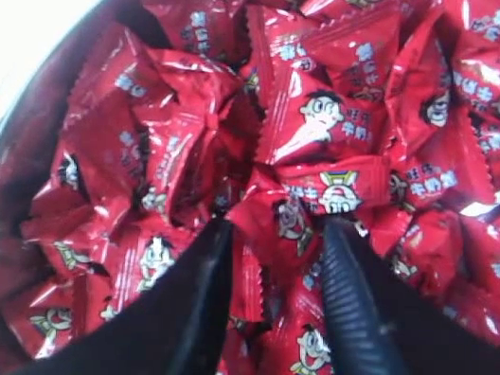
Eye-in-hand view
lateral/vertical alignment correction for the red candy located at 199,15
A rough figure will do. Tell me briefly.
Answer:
About 0.02 metres to the left and 0.05 metres up.
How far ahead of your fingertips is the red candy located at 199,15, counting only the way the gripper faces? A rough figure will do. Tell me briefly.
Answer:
The red candy located at 199,15: 0.04 metres.
